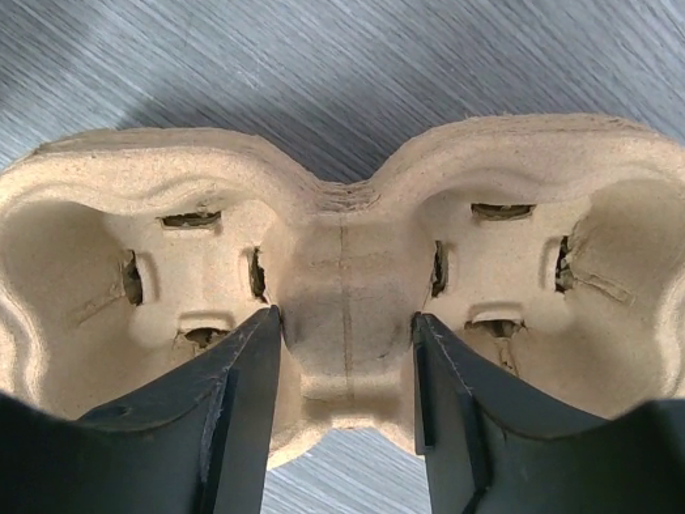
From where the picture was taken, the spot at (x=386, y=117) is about 189 millimetres away.
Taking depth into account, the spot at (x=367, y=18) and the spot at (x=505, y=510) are 161 millimetres apart.
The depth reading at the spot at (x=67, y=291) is 155 millimetres.
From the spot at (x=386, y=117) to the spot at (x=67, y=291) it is 122 millimetres.
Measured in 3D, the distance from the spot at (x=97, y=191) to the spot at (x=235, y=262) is 57 millimetres.
